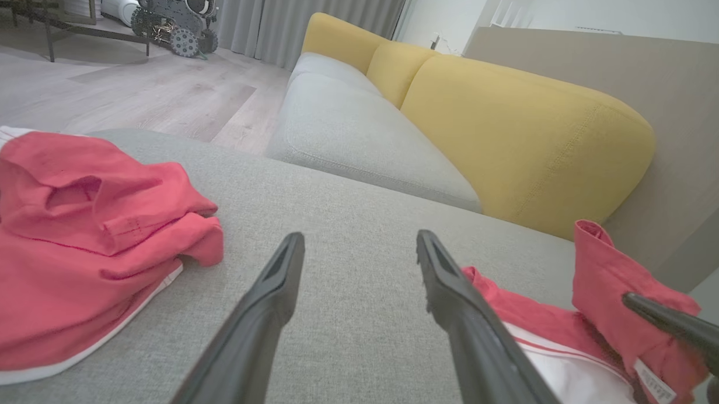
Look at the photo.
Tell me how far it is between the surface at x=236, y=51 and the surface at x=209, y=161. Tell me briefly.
Looks like 3.491 m.

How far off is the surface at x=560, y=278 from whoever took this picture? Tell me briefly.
That's 0.411 m.

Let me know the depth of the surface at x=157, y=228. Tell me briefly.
It's roughly 0.195 m from the lens.

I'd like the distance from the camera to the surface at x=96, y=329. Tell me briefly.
I'd say 0.154 m.

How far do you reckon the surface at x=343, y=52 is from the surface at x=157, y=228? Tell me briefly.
Approximately 2.797 m.

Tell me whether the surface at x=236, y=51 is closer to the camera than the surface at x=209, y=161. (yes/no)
No

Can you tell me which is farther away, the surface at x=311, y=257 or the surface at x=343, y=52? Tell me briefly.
The surface at x=343, y=52 is further.

